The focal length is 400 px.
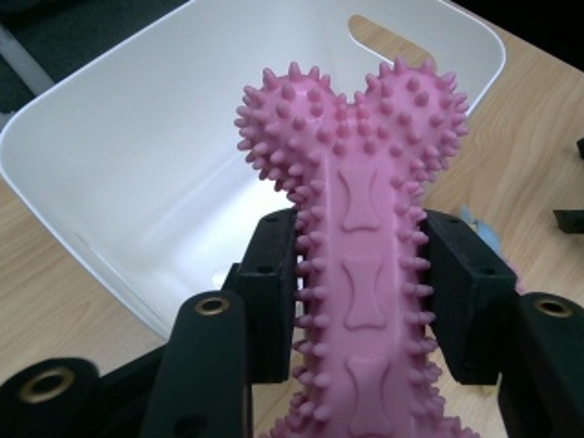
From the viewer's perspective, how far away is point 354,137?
91 millimetres

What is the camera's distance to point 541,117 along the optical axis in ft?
1.297

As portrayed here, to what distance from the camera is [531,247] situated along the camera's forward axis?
0.328 m

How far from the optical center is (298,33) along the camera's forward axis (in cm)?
33.0

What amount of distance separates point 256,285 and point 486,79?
0.237 metres

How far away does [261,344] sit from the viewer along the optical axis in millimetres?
78

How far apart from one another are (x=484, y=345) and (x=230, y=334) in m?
0.048

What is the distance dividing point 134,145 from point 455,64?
231 millimetres

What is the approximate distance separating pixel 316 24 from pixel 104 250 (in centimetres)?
24.2

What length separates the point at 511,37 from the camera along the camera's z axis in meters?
0.455

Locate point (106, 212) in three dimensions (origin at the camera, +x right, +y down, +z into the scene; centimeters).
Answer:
(-12.9, -0.4, 28.6)

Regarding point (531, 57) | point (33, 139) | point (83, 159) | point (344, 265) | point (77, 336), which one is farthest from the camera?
point (531, 57)

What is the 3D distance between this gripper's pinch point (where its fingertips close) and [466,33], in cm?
21.1

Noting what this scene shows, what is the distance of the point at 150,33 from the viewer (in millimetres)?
247

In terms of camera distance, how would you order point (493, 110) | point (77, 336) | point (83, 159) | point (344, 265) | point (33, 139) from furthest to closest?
1. point (493, 110)
2. point (77, 336)
3. point (83, 159)
4. point (33, 139)
5. point (344, 265)

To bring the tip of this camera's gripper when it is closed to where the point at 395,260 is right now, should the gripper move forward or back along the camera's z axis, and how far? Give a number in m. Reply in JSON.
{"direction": "back", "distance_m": 0.030}

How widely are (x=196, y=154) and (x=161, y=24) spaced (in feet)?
0.351

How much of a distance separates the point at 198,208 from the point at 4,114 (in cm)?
126.1

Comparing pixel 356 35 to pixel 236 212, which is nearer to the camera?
pixel 236 212

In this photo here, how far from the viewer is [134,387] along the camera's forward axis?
0.067 meters

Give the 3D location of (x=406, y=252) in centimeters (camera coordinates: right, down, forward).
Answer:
(2.5, 0.7, 8.5)

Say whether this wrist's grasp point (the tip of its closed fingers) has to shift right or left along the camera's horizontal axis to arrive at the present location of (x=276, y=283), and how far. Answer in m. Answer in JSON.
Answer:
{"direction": "left", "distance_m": 0.020}

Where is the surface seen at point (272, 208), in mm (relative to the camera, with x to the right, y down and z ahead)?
(-16, -9, 350)

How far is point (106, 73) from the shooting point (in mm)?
240

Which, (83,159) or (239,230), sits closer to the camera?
(83,159)

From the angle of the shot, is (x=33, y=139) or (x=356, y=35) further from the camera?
(x=356, y=35)

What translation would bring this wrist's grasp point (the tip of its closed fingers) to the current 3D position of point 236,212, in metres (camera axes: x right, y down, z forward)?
(-0.065, -0.013, 0.233)
